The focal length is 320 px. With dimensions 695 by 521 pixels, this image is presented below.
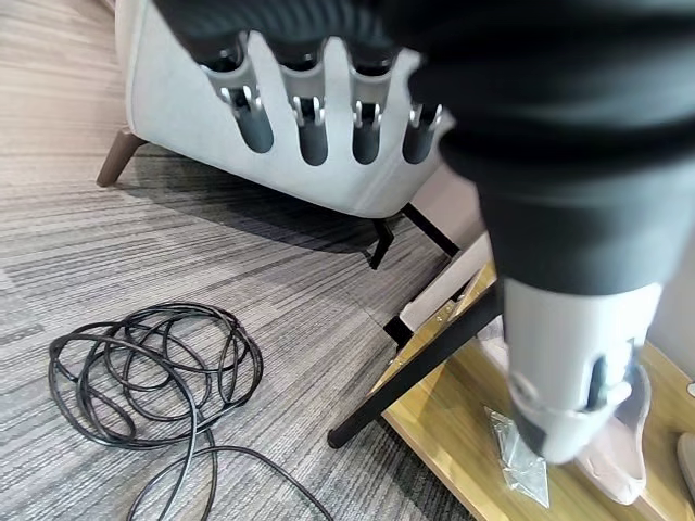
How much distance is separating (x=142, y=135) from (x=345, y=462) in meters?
0.51

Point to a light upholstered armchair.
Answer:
(186, 121)

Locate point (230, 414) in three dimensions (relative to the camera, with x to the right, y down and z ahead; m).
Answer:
(-0.147, 0.185, 0.390)

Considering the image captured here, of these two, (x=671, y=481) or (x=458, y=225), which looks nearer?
(x=671, y=481)

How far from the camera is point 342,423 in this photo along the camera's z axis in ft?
1.33

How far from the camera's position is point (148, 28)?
1.201ft

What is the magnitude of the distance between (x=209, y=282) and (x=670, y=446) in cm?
63.6

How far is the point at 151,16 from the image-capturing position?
14.15 inches

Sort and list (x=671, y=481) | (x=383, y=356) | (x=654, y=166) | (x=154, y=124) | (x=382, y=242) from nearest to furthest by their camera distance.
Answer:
(x=654, y=166) < (x=671, y=481) < (x=154, y=124) < (x=383, y=356) < (x=382, y=242)

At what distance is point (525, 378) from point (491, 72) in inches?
2.66

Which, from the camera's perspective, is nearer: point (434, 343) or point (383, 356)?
point (434, 343)

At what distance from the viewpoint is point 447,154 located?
0.201 feet

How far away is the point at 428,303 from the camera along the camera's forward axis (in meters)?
0.65

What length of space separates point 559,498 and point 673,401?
18.9cm

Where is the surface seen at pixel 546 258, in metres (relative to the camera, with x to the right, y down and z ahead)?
(0.034, 0.000, 0.058)

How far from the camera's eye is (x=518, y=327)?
0.241ft

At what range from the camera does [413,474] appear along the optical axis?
0.45 meters

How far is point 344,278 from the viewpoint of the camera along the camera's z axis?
695 mm
